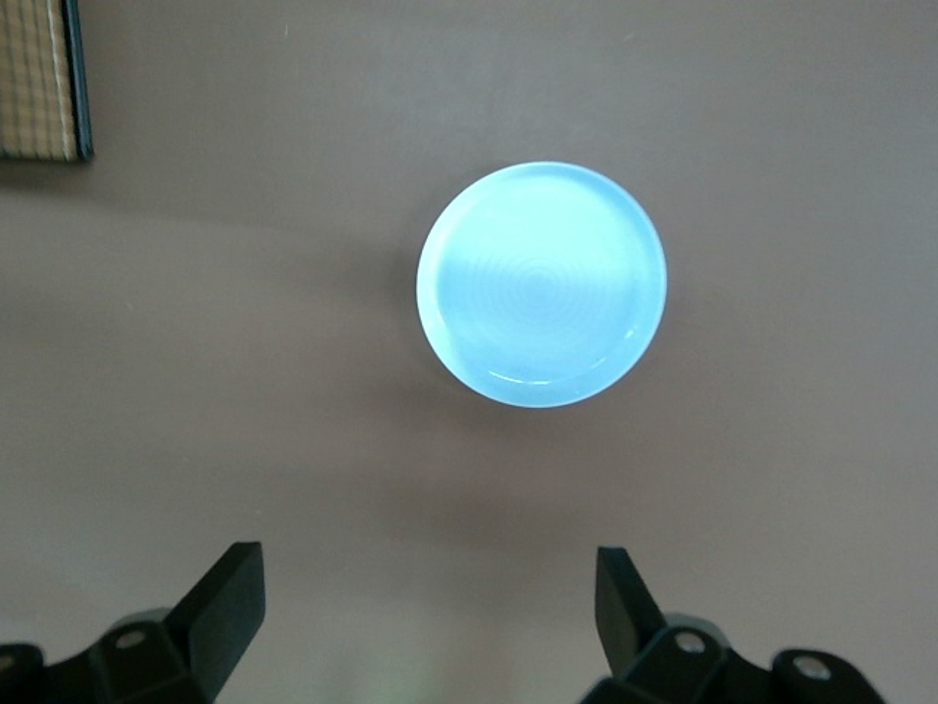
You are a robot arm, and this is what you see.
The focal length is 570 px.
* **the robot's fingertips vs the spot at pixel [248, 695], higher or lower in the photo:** higher
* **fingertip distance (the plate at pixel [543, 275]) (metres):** 0.300
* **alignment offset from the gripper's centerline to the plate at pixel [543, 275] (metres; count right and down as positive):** 0.067, -0.088
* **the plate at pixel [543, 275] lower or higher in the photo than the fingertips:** higher
